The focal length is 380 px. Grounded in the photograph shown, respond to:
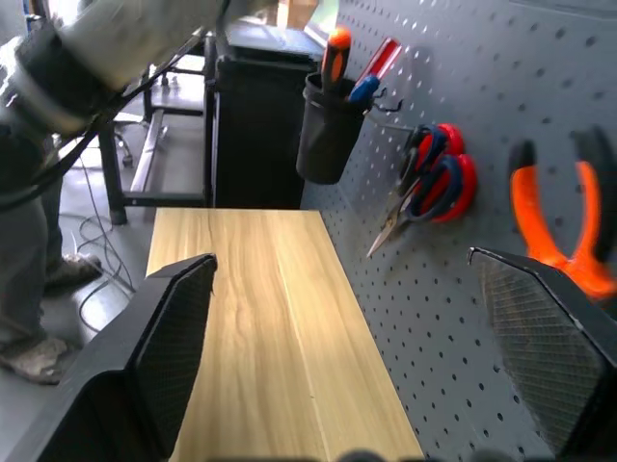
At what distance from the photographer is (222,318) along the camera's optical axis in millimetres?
478

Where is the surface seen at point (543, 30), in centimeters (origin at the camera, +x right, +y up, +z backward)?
(15.8, 13.3, -24.7)

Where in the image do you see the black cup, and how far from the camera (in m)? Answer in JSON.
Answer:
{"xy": [330, 125], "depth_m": 0.419}

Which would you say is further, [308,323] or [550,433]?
[308,323]

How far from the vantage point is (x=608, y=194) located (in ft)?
0.581

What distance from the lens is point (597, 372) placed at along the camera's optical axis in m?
0.062

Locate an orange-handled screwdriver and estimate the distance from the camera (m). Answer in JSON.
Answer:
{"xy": [336, 50], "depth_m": 0.360}

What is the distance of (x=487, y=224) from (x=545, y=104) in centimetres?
9.1

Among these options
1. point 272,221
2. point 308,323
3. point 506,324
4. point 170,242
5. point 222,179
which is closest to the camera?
point 506,324

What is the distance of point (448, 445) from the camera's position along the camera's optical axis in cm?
33.7

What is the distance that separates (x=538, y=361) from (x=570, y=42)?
0.778 feet

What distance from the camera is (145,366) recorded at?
0.212 ft

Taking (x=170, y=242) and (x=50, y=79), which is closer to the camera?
(x=50, y=79)

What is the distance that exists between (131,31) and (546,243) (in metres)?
0.264

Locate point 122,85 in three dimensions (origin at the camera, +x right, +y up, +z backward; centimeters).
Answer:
(-11.7, 9.5, -24.4)

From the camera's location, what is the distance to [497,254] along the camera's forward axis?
96mm

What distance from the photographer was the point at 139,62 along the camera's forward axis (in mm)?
231

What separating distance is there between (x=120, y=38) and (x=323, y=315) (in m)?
0.388

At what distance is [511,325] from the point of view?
3.41 inches
